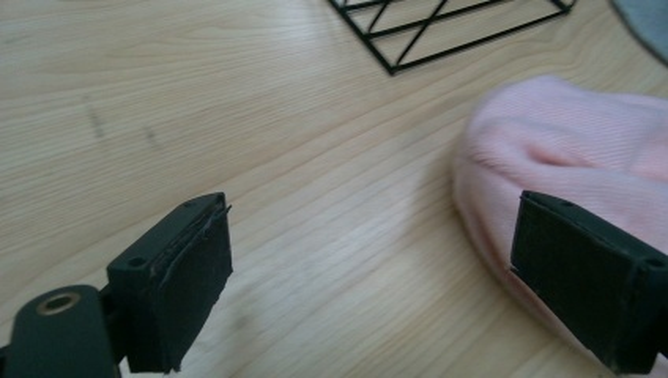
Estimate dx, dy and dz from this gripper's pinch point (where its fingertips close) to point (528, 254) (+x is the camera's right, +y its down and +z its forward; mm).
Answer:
(42, 10, -23)

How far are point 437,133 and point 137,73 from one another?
6.80 inches

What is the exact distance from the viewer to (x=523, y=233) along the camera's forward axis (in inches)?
3.62

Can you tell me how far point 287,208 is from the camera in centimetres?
16.4

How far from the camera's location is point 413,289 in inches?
6.07

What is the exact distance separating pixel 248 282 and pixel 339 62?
14.6 cm

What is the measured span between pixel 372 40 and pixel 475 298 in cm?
17.2

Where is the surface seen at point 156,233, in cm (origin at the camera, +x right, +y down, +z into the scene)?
(-3.8, 0.9, 7.2)

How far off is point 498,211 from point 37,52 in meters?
0.250

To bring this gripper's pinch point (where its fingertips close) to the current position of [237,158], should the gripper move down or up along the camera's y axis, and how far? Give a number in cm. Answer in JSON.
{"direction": "up", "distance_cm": 2.3}

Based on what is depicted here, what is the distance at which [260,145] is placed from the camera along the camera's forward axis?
178 mm

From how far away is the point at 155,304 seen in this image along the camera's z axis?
62 mm

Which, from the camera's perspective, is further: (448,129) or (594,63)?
(594,63)

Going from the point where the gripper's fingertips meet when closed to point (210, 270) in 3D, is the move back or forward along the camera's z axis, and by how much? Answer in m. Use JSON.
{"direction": "back", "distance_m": 0.029}

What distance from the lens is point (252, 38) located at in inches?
8.47

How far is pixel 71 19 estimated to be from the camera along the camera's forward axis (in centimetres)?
20.0

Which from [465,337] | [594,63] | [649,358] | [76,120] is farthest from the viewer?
[594,63]

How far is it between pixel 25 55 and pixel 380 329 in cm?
23.0

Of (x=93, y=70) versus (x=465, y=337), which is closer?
(x=465, y=337)

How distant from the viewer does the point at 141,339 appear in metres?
0.064

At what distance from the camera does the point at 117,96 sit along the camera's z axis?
17.9 cm

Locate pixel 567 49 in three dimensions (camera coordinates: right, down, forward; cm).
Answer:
(18.2, -10.9, 26.4)

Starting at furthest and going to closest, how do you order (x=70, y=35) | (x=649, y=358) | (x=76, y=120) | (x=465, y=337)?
(x=70, y=35) → (x=76, y=120) → (x=465, y=337) → (x=649, y=358)

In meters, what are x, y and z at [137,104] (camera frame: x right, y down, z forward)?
(-0.103, -0.044, 0.178)

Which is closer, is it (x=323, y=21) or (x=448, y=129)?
(x=448, y=129)

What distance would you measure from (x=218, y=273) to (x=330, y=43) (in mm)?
182

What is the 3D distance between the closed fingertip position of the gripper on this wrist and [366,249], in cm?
5.1
